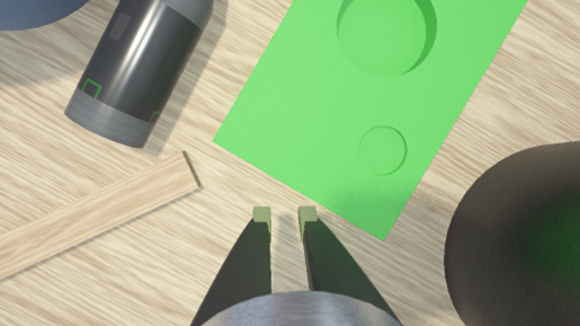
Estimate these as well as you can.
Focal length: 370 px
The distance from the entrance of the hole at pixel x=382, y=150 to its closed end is 0.4 cm.
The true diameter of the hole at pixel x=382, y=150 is 2.6 cm.
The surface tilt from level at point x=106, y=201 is 0 deg.
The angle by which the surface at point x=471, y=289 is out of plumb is 5 deg.
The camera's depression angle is 83 deg.
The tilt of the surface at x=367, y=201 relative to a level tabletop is 0 deg.
